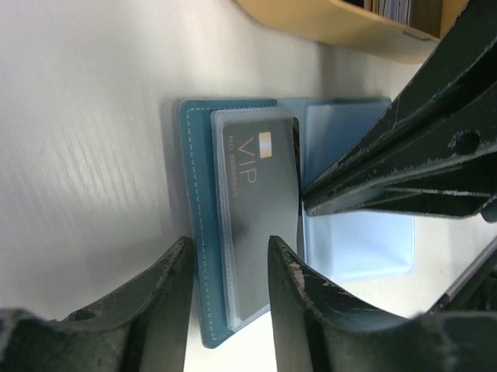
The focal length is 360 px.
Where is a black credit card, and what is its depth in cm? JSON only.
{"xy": [259, 141], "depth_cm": 15.7}
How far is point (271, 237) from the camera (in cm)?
14.4
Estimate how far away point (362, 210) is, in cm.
17.8
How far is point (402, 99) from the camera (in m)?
0.14
